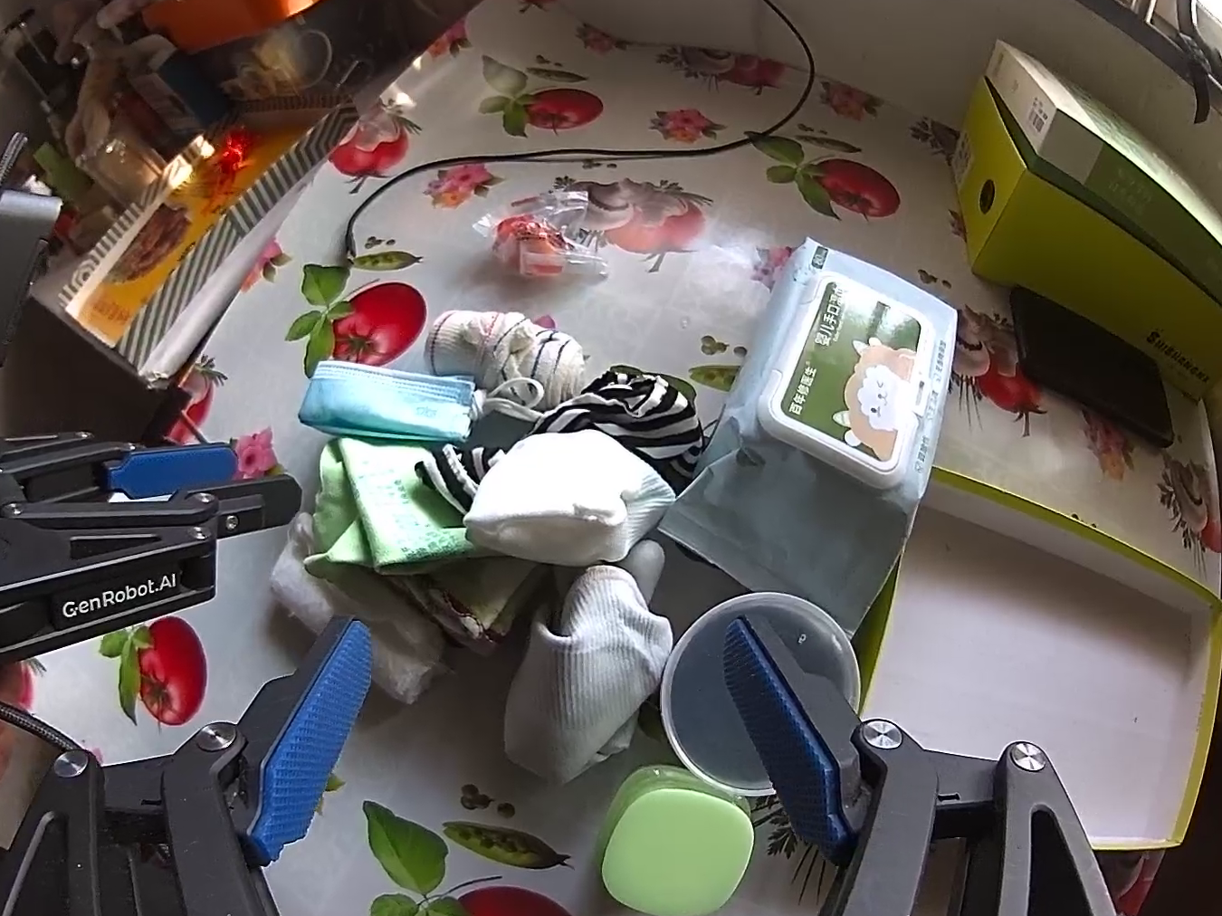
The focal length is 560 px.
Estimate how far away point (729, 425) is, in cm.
20.9
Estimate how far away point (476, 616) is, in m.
0.21
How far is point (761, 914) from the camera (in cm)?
17.5
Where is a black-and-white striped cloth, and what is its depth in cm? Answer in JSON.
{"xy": [643, 411], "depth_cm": 22.8}
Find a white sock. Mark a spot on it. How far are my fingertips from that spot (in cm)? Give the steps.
Where the fingertips would meet: at (548, 626), depth ≈ 12.9 cm
White sock: at (572, 500), depth ≈ 18.4 cm
Ahead = object depth - fingertip depth = 18.4 - 12.9 = 5.5 cm
Right of the fingertips ≈ 0.8 cm
Down from the fingertips ≈ -2.7 cm
Total distance = √(ahead² + right² + down²) = √(5.5² + 0.8² + (-2.7)²) = 6.2 cm
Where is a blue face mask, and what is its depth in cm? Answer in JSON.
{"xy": [346, 399], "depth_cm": 25.4}
